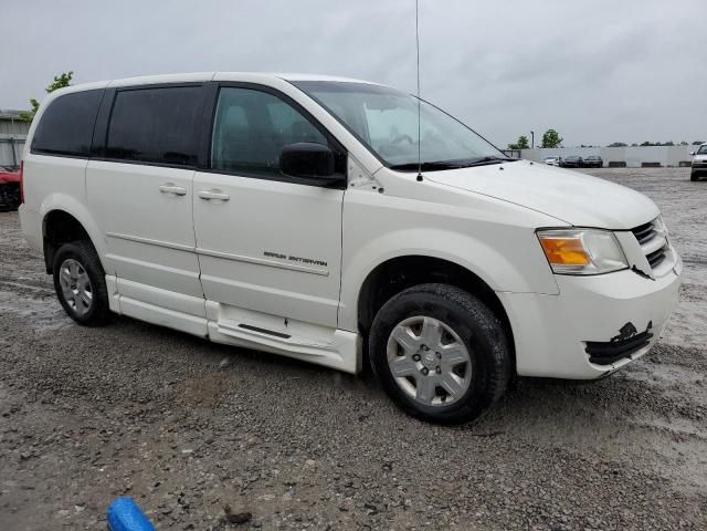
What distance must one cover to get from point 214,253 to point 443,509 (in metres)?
2.15

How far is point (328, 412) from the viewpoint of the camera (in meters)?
3.55

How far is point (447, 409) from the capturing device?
3.25 meters

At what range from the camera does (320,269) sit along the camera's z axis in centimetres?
355

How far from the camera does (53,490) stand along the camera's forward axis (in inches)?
110

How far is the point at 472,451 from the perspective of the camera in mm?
3088

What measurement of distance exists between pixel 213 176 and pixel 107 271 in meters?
1.47

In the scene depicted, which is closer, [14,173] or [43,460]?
[43,460]

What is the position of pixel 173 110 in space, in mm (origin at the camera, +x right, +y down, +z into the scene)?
(-1220, -1055, 4270)

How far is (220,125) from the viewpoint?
402 centimetres

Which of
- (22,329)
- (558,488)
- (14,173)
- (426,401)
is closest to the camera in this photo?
(558,488)

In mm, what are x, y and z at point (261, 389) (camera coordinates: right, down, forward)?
(-568, 765, 3867)

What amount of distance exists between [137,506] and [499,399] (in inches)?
76.3

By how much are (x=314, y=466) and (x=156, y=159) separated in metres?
2.45

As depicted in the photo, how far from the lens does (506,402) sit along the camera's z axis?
3631 mm

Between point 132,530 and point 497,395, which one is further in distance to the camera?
point 497,395

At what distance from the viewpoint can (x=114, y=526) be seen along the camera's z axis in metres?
2.44

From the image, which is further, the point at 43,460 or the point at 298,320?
the point at 298,320

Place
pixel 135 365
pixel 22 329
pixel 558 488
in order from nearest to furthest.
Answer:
pixel 558 488, pixel 135 365, pixel 22 329

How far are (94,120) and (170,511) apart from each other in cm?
332

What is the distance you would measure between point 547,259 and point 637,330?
0.57m

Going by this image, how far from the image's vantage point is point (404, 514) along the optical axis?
2586 millimetres

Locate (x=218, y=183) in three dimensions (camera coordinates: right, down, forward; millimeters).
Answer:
(-843, -512, 3910)
